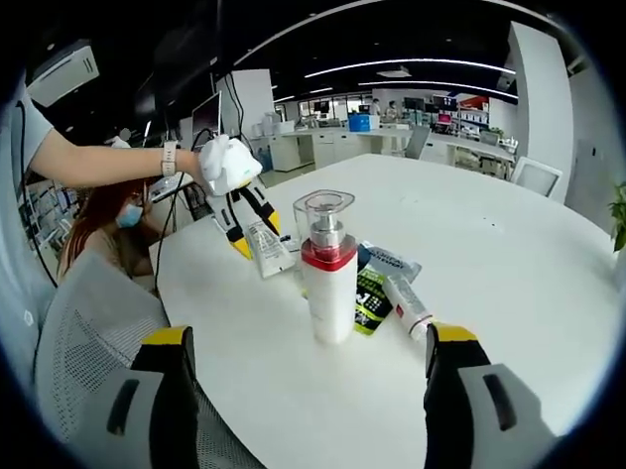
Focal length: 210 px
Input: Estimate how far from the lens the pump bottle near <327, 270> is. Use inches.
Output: 6.1in
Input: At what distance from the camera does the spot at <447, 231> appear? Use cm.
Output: 37.5cm
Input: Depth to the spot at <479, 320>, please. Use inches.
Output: 7.6in
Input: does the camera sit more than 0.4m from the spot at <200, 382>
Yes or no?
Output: no
